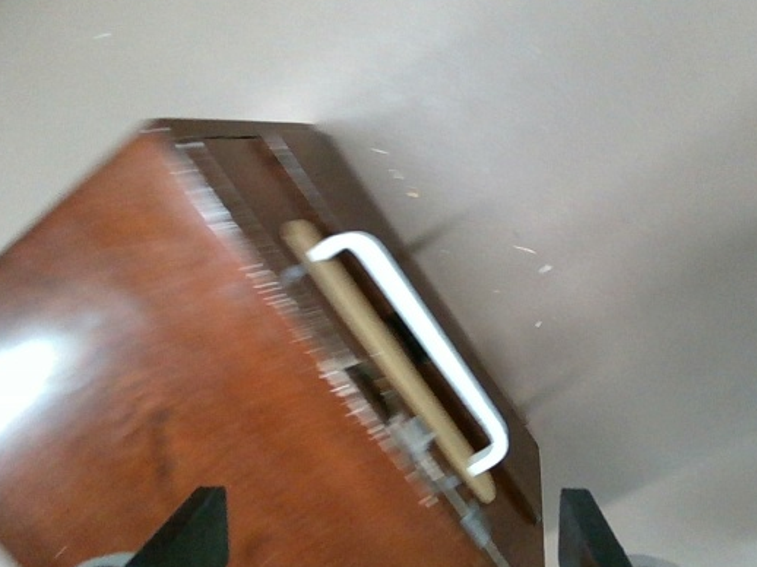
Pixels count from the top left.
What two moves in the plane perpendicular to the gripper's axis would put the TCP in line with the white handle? Left 0.029 m / up 0.073 m.
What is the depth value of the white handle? 0.316 m.
